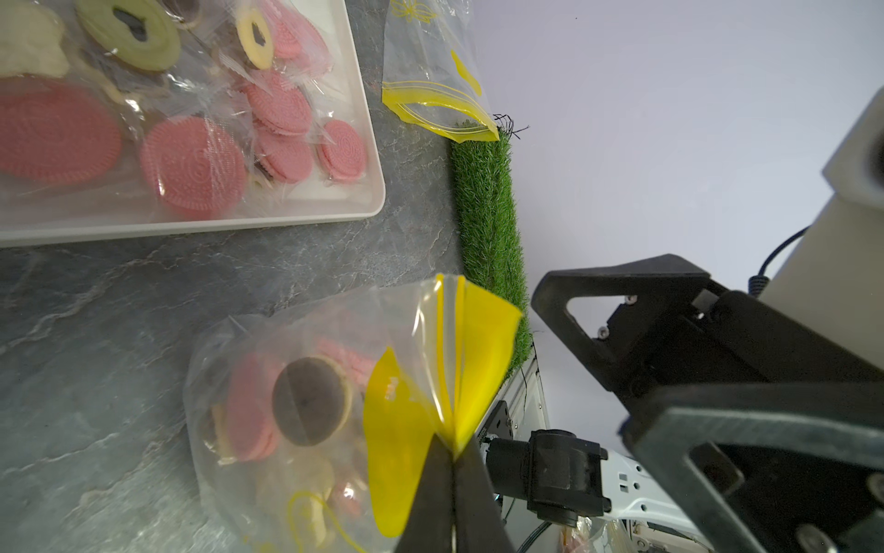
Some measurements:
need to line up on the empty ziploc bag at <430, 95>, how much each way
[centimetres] left by 1.6, up by 9.7
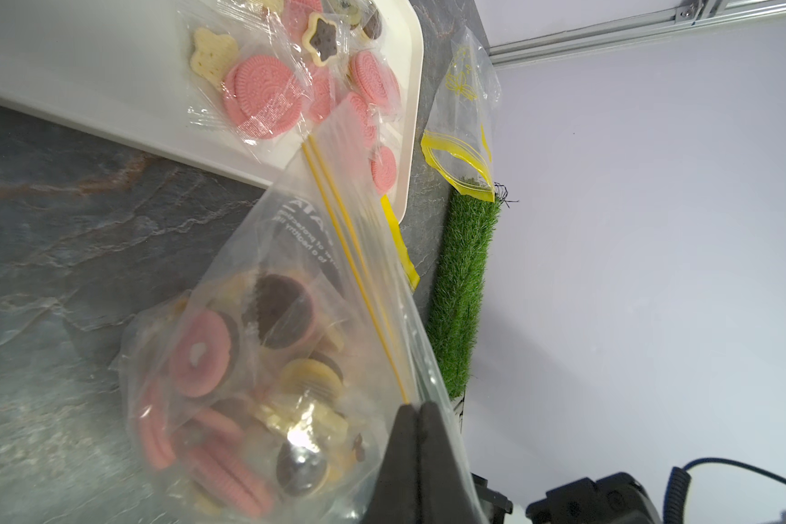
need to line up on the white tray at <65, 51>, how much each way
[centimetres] left by 14.4, up by 9.9
